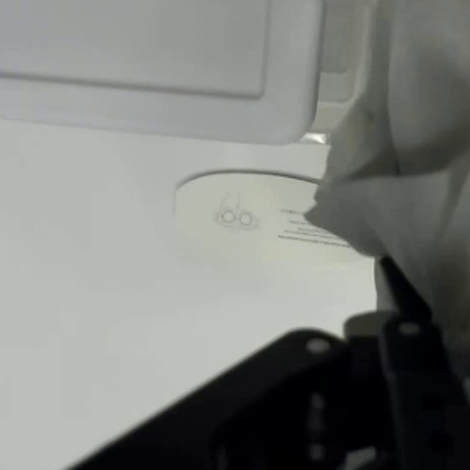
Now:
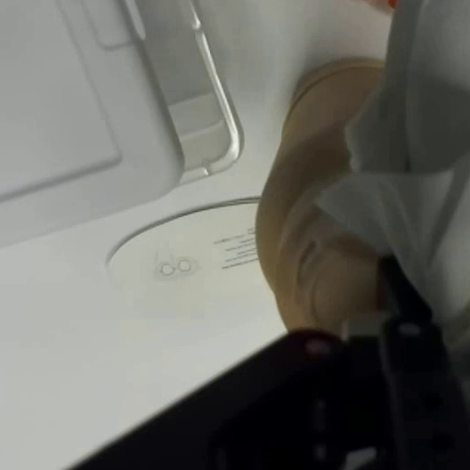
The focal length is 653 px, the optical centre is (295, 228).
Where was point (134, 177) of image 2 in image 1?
[264, 118]
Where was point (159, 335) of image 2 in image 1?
[192, 274]
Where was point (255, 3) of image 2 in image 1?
hidden
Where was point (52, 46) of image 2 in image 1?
out of view
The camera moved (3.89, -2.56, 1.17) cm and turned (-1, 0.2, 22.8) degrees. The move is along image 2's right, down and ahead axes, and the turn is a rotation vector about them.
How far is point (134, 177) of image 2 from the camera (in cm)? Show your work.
Same point in image 1: (264, 118)
Lens distortion: small
With the camera's turn undone = (264, 118) rotated by (1, -0.2, -22.8) degrees = (219, 128)
Shift in x = 219 - 134 = 85 px
Pixels from centre = 219 - 295 = -76 px
Depth = (focal length * move right - pixels from centre * move ahead) / shift = (653 * 3.89 - (-76) * 1.17) / 85 = (2540.17 - (-88.92)) / 85 = 2629.09 / 85 = 30.9 cm
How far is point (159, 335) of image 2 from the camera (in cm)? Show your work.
Same point in image 1: (192, 274)
Lens distortion: small
With the camera's turn undone = (192, 274) rotated by (1, -0.2, -22.8) degrees = (214, 300)
Shift in x = 214 - 159 = 55 px
Pixels from centre = 214 - 295 = -81 px
Depth = (focal length * move right - pixels from centre * move ahead) / shift = (653 * 3.89 - (-81) * 1.17) / 55 = (2540.17 - (-94.77)) / 55 = 2634.94 / 55 = 47.9 cm
